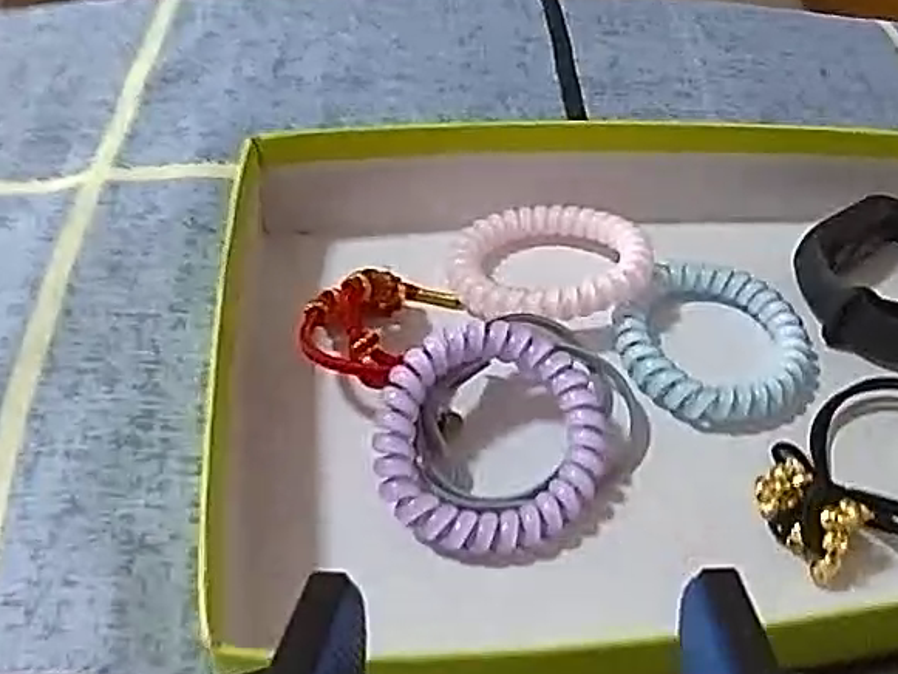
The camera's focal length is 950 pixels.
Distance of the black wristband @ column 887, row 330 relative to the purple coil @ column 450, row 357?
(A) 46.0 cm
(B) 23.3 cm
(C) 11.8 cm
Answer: (C)
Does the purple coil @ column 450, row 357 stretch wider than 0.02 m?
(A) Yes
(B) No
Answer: (A)
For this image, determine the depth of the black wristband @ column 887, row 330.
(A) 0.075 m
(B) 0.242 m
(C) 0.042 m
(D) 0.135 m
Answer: (B)
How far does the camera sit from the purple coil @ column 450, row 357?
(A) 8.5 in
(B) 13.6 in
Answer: (A)
